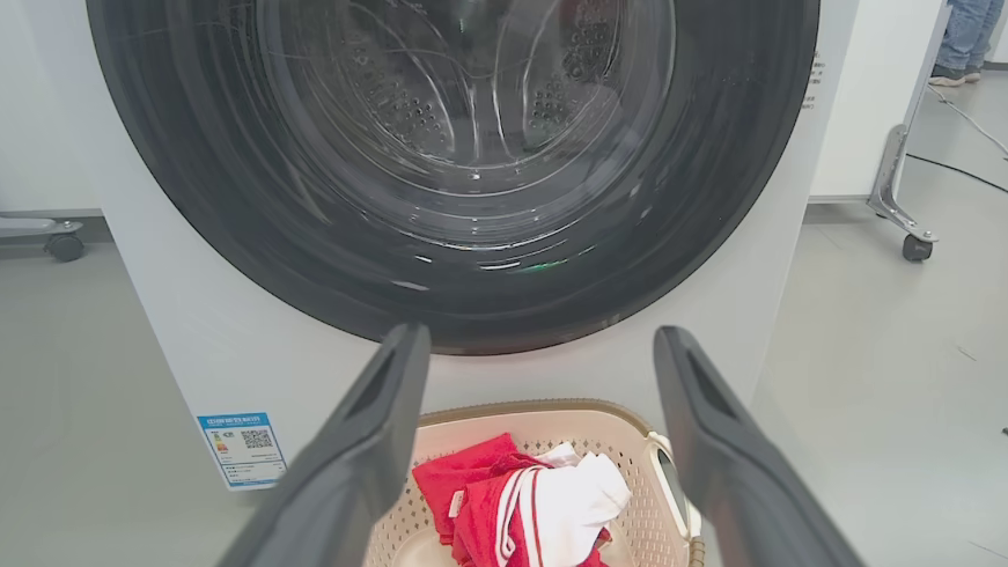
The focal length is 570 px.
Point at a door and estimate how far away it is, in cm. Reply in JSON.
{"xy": [157, 132], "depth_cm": 37.3}
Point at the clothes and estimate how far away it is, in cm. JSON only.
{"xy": [527, 538], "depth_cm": 47.0}
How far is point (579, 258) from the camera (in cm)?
47.9
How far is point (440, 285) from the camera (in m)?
0.474
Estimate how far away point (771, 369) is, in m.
0.861
